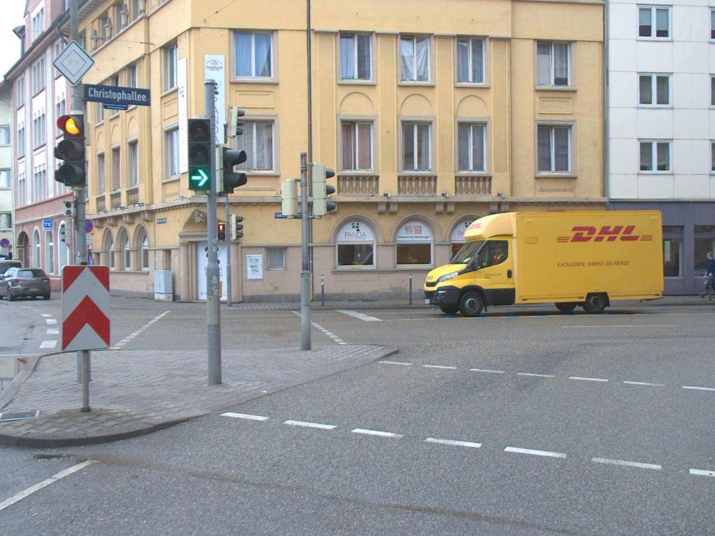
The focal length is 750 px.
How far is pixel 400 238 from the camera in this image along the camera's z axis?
29.4 m

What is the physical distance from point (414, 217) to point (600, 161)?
8.00 metres

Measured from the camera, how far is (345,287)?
28681 millimetres

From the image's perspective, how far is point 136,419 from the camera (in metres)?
6.90

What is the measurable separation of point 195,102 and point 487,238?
12.5m

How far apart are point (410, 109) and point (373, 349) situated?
17878mm

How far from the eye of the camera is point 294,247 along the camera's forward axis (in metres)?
28.2

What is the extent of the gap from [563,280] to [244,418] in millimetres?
15839

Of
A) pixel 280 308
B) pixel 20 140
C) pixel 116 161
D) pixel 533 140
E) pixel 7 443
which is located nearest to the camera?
pixel 7 443

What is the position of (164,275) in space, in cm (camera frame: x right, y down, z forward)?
(-756, 28, 2912)

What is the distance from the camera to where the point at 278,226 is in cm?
2818

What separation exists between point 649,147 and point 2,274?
31507mm

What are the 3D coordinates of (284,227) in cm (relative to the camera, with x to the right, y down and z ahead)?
(-275, -145, 2811)

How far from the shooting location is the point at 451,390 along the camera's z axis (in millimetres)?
9172

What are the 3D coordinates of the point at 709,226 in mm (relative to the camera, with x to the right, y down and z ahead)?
(15576, -1727, 33658)

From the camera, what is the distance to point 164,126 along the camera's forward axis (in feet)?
98.1

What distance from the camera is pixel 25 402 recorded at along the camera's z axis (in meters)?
7.91

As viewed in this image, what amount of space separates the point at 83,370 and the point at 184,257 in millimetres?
19118

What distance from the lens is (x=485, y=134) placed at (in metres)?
29.5

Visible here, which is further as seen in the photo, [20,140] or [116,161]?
[20,140]

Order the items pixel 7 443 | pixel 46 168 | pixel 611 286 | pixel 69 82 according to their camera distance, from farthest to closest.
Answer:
pixel 46 168 → pixel 611 286 → pixel 69 82 → pixel 7 443

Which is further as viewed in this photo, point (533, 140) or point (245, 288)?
point (533, 140)
